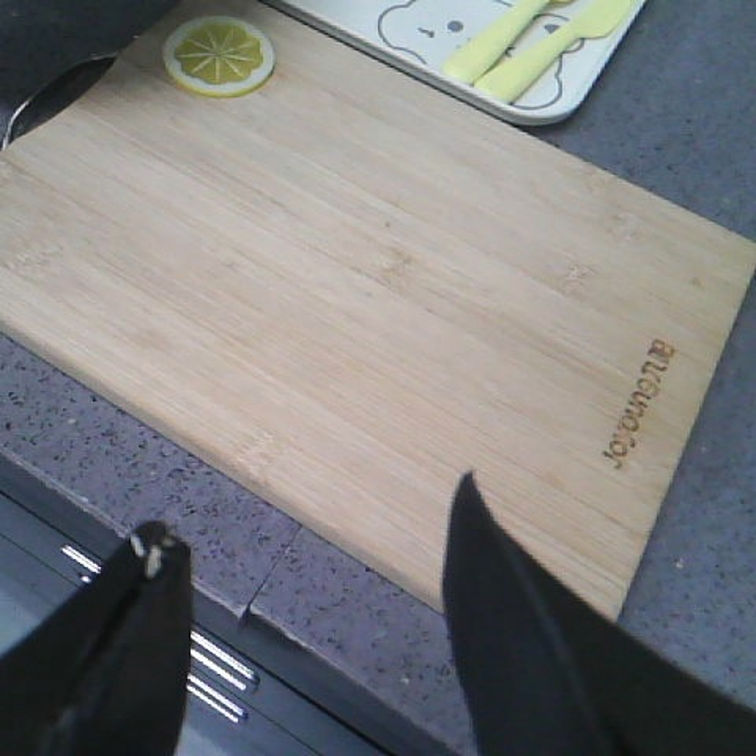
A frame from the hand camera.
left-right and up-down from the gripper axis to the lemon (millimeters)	48 left, 77 up
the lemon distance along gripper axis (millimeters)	338
